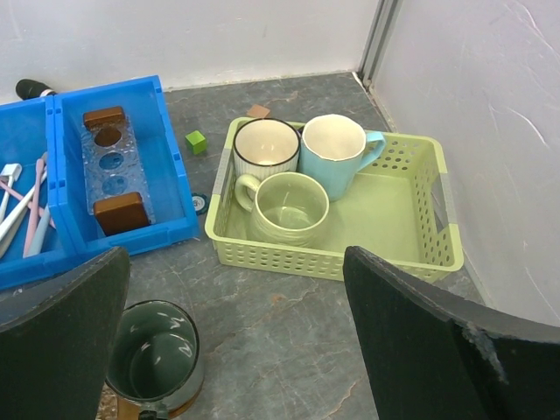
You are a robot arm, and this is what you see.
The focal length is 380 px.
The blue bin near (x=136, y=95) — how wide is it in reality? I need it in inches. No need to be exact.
6 in
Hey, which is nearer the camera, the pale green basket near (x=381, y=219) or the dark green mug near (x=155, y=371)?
the dark green mug
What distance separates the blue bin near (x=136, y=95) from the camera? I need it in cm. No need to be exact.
57 cm
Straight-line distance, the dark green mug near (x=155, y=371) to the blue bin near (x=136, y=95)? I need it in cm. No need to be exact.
39 cm
